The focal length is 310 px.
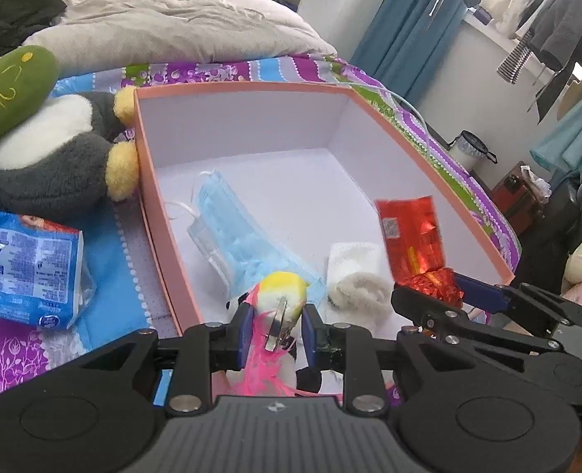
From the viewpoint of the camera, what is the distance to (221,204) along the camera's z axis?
0.279m

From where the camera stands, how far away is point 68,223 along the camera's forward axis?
24.1 cm

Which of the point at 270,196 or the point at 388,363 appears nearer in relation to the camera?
the point at 388,363

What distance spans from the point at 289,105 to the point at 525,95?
1.954 m

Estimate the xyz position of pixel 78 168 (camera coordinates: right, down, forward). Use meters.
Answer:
(-0.187, -0.061, 0.222)

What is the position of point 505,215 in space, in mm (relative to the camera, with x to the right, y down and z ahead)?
(1119, -111, 1335)

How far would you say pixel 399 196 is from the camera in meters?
0.393

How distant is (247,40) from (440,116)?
1.884 meters

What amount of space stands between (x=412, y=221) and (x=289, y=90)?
0.259m

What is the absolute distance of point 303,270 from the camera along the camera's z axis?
32.8 centimetres

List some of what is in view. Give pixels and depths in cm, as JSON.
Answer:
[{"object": "grey-and-white plush penguin", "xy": [47, 161], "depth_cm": 20.8}, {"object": "white rolled sock", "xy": [357, 285], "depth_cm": 31.1}, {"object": "blue snack bag", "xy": [13, 265], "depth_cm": 18.4}, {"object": "small plush toy", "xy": [281, 300], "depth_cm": 15.2}, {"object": "blue face mask", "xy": [233, 236], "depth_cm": 29.4}]

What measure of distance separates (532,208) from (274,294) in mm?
1621

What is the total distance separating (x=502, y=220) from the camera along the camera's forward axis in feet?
1.939

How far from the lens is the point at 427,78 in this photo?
185.0cm

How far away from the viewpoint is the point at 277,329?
0.142 m

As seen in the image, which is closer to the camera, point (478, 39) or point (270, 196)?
point (270, 196)

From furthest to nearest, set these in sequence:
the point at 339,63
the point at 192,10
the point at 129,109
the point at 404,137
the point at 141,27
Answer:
the point at 339,63 → the point at 192,10 → the point at 141,27 → the point at 404,137 → the point at 129,109

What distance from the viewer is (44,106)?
0.223 meters
